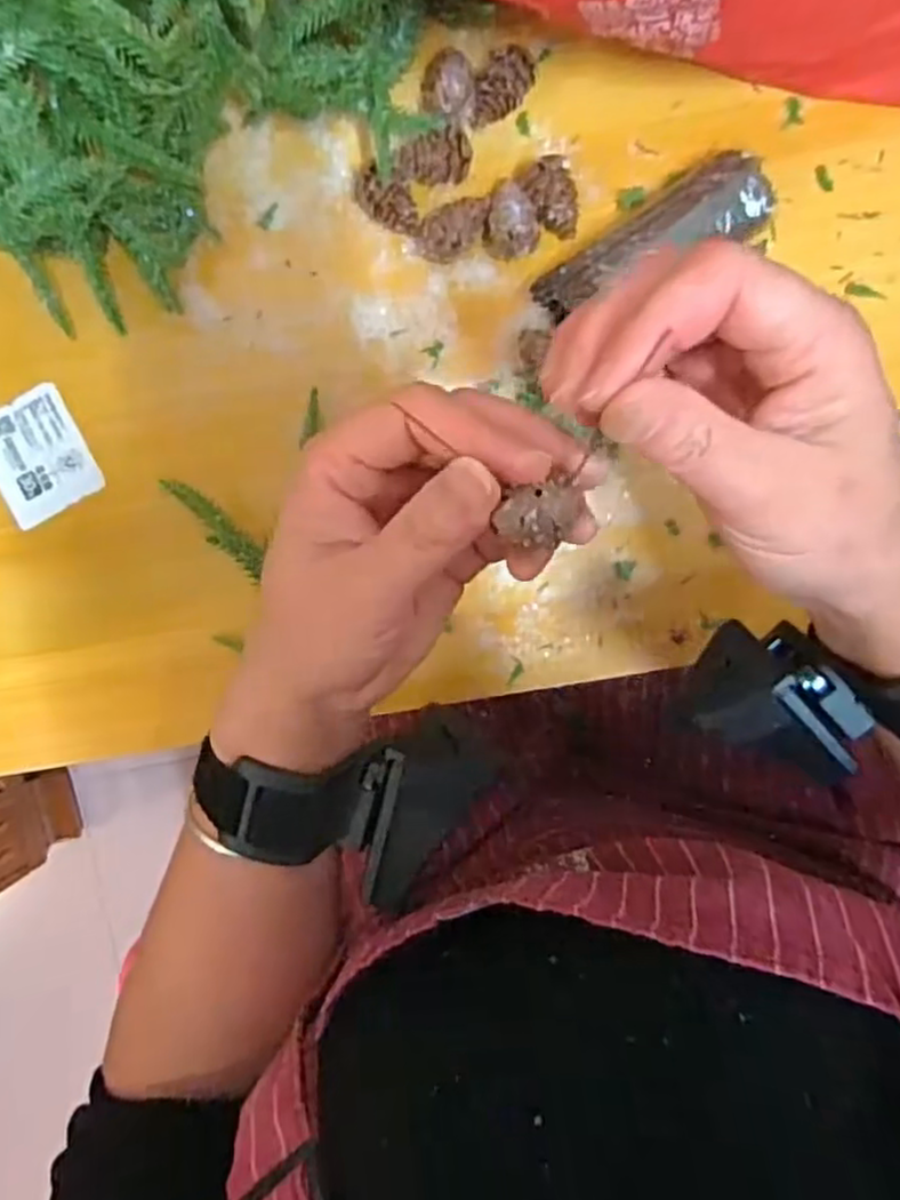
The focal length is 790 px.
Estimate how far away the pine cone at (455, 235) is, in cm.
36.5
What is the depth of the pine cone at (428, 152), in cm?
36.2
